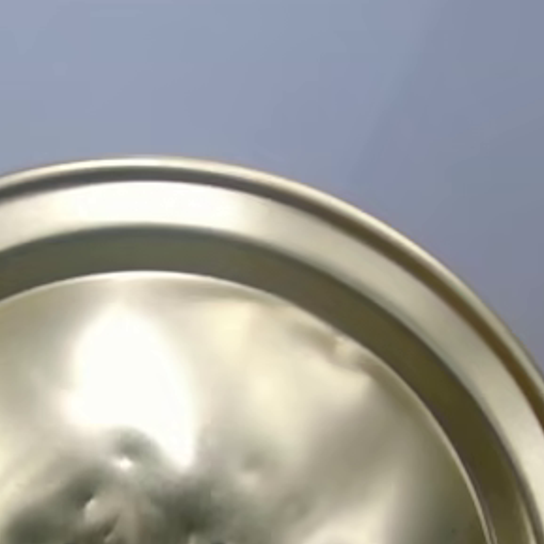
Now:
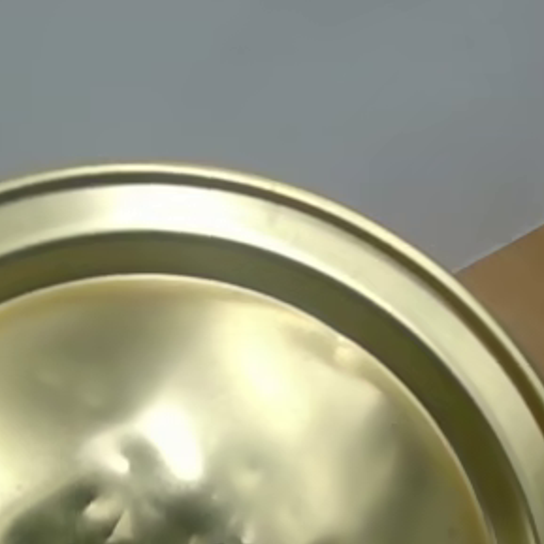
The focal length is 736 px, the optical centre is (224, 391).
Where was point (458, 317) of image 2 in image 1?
moved
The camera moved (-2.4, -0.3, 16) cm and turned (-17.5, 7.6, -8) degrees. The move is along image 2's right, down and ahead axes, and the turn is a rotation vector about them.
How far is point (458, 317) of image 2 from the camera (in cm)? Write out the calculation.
In image 1: it moved, so can't triangulate
Depth by eye ≈ 14.2 cm
